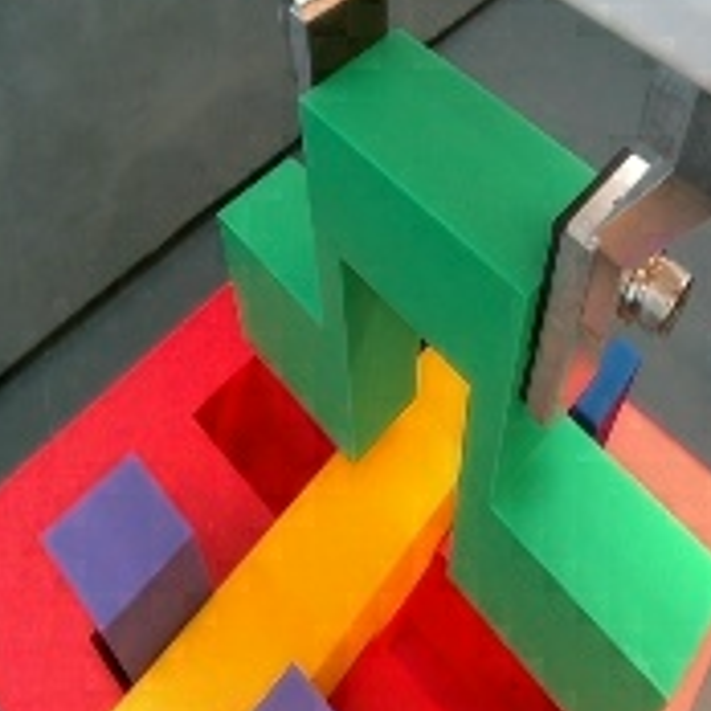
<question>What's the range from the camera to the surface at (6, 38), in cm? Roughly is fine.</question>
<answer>around 34 cm</answer>
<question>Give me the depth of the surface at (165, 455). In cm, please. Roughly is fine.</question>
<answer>around 26 cm</answer>
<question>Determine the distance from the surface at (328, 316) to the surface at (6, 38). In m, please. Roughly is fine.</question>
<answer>around 0.26 m</answer>
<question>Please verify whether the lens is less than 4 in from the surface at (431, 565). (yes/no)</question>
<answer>no</answer>
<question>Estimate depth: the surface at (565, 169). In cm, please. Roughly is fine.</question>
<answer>around 13 cm</answer>
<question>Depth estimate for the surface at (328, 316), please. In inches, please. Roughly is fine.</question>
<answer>around 7 in</answer>
